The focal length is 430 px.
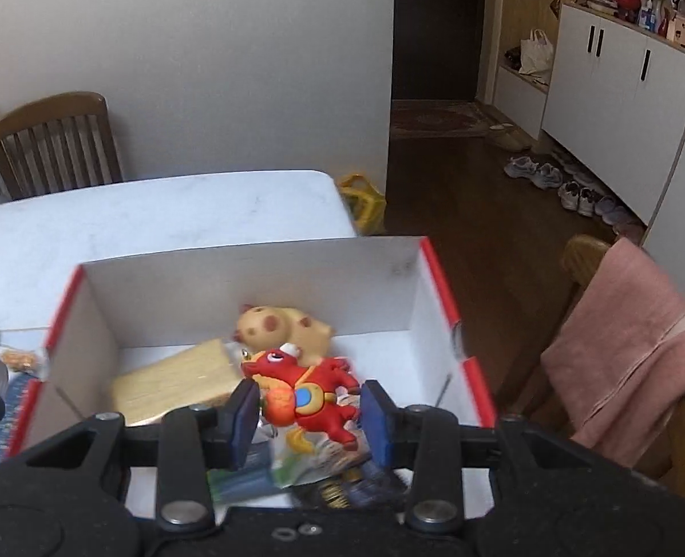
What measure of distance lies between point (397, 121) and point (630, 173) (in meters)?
1.465

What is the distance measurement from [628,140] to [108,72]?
2.075 metres

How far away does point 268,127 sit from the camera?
1258 millimetres

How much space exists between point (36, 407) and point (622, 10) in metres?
2.652

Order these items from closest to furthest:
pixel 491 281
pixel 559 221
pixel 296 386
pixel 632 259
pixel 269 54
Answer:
pixel 296 386 < pixel 632 259 < pixel 269 54 < pixel 491 281 < pixel 559 221

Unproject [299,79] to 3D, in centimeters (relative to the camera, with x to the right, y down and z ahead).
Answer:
(-12.0, -59.4, 117.5)

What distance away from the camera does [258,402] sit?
128mm

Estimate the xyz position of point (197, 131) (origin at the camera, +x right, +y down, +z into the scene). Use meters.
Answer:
(-0.441, -0.457, 1.212)

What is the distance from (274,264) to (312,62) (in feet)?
3.387

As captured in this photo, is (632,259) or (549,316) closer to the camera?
(632,259)

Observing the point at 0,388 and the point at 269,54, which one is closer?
the point at 0,388

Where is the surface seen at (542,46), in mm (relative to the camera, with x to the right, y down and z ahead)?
(1280, -1460, 2187)

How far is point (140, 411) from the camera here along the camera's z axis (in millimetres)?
276

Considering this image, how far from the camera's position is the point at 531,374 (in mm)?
698

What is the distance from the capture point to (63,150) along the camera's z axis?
108.1cm

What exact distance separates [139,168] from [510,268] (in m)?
1.413

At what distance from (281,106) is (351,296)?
1038mm

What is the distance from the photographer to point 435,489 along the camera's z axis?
64 mm

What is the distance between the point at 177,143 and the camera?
1222 mm

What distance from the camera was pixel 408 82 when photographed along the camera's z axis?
2721mm

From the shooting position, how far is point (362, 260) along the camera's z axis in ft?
1.082

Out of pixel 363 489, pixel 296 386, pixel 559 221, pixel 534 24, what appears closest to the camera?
pixel 296 386

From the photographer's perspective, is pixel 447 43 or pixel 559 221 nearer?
pixel 559 221
